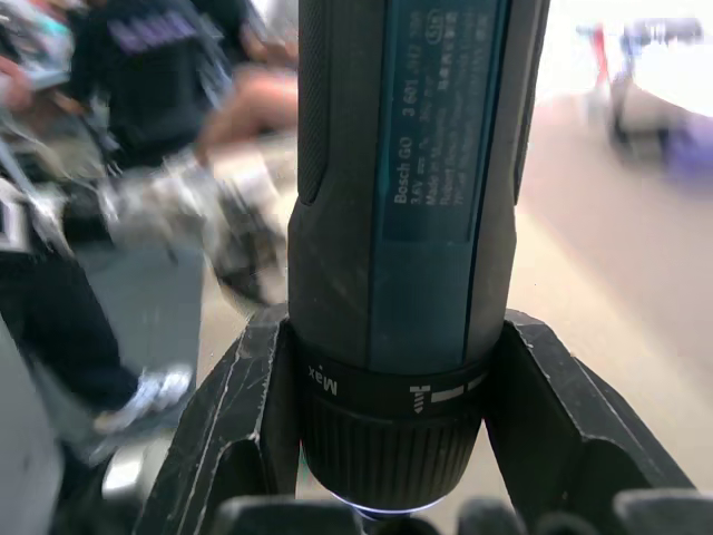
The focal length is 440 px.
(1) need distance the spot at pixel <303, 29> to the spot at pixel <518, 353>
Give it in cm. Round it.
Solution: 6
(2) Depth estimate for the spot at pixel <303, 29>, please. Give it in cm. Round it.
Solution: 6
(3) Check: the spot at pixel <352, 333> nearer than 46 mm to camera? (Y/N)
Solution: N
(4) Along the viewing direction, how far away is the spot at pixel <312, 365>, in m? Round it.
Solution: 0.07
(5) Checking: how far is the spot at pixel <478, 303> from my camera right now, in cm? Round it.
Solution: 7
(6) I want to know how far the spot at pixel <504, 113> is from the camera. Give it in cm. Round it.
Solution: 6
